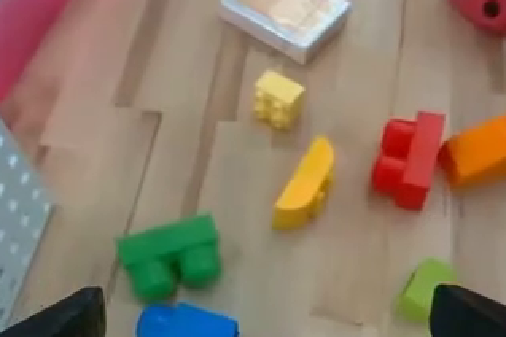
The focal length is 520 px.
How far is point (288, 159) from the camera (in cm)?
38.5
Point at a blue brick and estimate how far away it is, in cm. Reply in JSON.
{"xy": [186, 333], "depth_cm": 29.8}
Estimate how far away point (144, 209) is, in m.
0.369
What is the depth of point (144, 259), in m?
0.320
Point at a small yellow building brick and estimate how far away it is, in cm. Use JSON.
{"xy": [279, 91], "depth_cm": 37.3}
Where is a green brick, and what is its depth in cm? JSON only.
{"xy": [414, 299], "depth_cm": 30.3}
